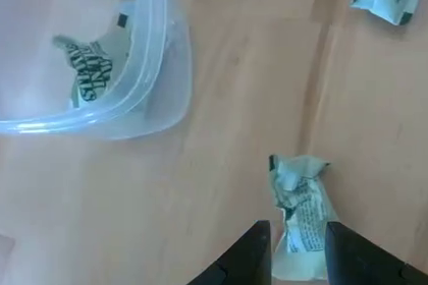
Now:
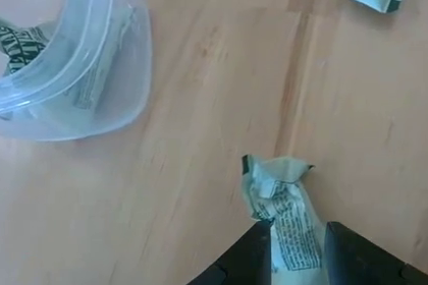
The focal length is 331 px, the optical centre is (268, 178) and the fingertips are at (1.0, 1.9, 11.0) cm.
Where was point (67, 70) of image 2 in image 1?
[134, 91]
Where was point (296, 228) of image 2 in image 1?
[313, 217]
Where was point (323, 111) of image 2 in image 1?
[340, 114]
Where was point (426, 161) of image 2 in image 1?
out of view
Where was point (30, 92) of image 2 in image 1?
[103, 111]
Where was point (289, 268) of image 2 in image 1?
[307, 249]
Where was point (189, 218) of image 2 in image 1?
[224, 206]
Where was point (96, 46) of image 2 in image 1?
[155, 66]
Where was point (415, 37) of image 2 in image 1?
[425, 46]
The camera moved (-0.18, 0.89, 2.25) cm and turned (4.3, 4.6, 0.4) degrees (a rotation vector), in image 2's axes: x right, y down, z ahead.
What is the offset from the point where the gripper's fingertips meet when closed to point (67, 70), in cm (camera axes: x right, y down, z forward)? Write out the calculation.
Same point in image 1: (134, 91)
Lens distortion: small
Without the rotation = (134, 91) rotated by (-4.3, -4.6, -0.4) degrees = (104, 115)
Parallax in y = 115 - 70 = 45 px
Pixels from centre = 115 - 178 = -63 px
Depth = (focal length × move down - pixels from centre × move ahead) / parallax = (331 × 0.89 - (-63) × 2.25) / 45 = (294.59 - (-141.75)) / 45 = 436.34 / 45 = 9.7 cm
Right of the camera = (x - centre x) × depth / focal length = (67 - 268) × 9.7 / 331 = -5.9 cm
Down from the camera = (y - centre y) × depth / focal length = (70 - 178) × 9.7 / 331 = -3.2 cm
From the fingertips = (right, down, depth) - fingertips = (-5.9, -3.2, 9.7) - (1.0, 1.9, 11.0) = (-6.9, -5.1, -1.3) cm
Between the fingers? no
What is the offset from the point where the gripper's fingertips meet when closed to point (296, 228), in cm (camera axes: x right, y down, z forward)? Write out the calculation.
Same point in image 1: (313, 217)
Lens distortion: small
Without the rotation = (313, 217) rotated by (-4.3, -4.6, -0.4) degrees = (287, 242)
Parallax in y = 242 - 228 = 14 px
Pixels from centre = 242 - 178 = 64 px
Depth = (focal length × move down - pixels from centre × move ahead) / parallax = (331 × 0.89 - 64 × 2.25) / 14 = (294.59 - 144) / 14 = 150.59 / 14 = 10.8 cm
Right of the camera = (x - centre x) × depth / focal length = (296 - 268) × 10.8 / 331 = 0.9 cm
Down from the camera = (y - centre y) × depth / focal length = (228 - 178) × 10.8 / 331 = 1.6 cm
From the fingertips = (right, down, depth) - fingertips = (0.9, 1.6, 10.8) - (1.0, 1.9, 11.0) = (-0.1, -0.3, -0.2) cm
Between the fingers? yes
